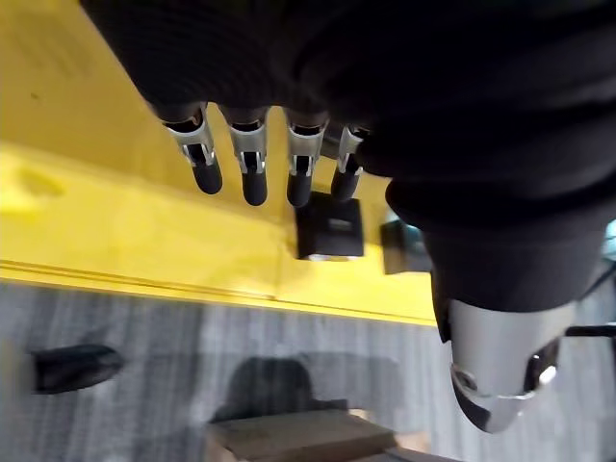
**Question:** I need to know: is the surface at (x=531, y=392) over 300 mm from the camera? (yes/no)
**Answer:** no

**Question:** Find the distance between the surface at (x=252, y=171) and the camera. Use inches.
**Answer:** roughly 6.8 in

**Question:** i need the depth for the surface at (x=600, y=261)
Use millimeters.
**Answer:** roughly 112 mm

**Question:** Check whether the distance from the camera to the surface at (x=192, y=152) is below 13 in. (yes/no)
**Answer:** yes

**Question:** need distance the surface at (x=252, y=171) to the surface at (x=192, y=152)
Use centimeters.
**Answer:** roughly 3.4 cm

